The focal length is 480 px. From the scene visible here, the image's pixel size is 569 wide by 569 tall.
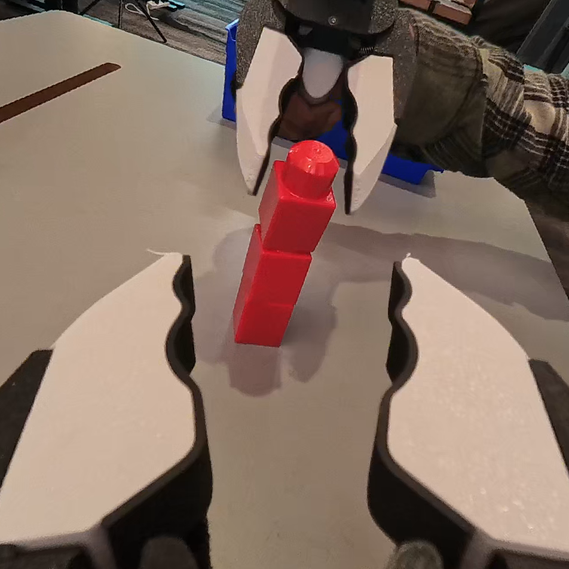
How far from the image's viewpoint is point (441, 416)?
0.254 feet

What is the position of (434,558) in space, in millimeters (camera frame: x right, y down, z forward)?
(19, 34, 58)

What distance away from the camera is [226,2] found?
4.670 metres

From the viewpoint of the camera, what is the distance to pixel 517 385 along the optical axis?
0.083 metres

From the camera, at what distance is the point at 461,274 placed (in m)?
0.465

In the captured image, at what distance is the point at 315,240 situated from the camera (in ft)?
0.880

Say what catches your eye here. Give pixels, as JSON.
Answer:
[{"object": "blue bin", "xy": [407, 167]}]

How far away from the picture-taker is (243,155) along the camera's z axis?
261mm

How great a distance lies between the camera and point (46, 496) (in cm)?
6.5

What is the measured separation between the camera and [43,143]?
0.452 m

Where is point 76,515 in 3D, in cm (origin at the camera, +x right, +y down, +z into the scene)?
(-2.7, 3.0, 6.3)
